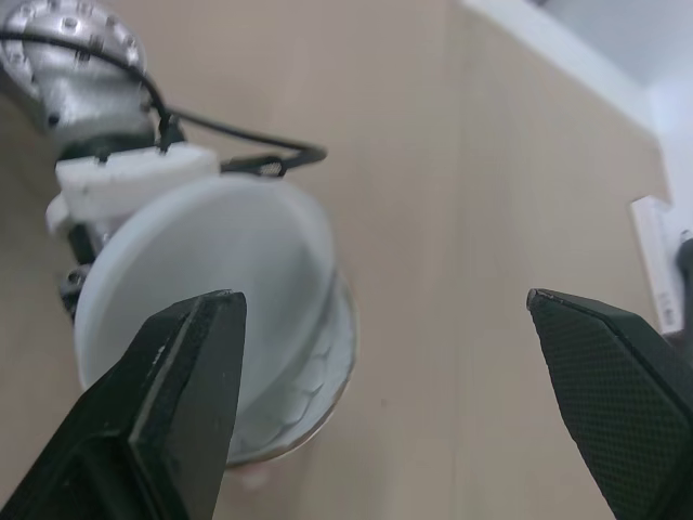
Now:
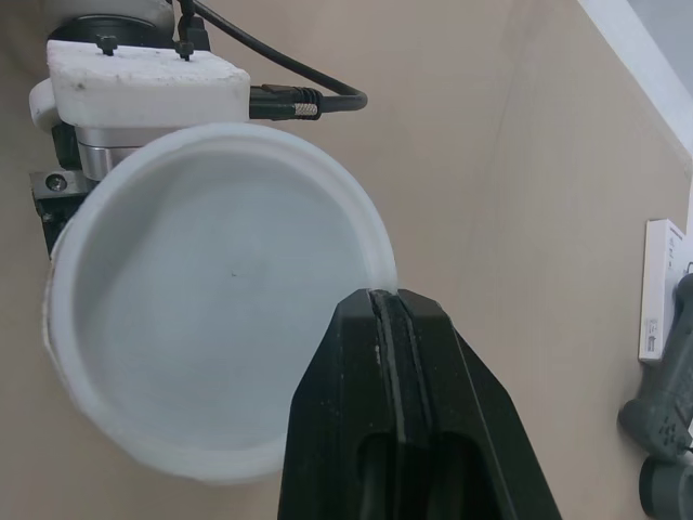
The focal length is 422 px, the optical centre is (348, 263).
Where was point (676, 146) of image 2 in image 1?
[637, 129]
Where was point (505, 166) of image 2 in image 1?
[476, 183]
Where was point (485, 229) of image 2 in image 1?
[473, 243]
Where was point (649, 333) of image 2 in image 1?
[663, 307]
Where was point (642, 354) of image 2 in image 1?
[663, 330]
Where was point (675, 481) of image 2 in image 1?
out of view
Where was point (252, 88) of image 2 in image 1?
[224, 163]
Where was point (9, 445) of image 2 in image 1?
out of view
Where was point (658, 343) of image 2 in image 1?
[676, 315]
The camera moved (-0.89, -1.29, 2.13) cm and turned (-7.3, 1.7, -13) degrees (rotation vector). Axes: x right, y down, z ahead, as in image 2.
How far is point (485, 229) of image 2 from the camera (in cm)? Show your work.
In image 1: (473, 243)
Lens distortion: small
With the camera's turn undone = (473, 243) rotated by (7.3, -1.7, 13) degrees = (468, 217)
Disparity in x = 468 - 485 = -17 px
Pixels from centre = 468 - 348 = 120 px
Depth = (focal length × move right - pixels from centre × move ahead) / disparity = (422 × (-0.89) - 120 × 2.13) / (-17) = (-375.58 - 255.6) / (-17) = -631.18 / (-17) = 37.1 cm
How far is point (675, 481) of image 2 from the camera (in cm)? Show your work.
In image 1: out of view, so can't triangulate
Estimated depth ≈ 45.4 cm
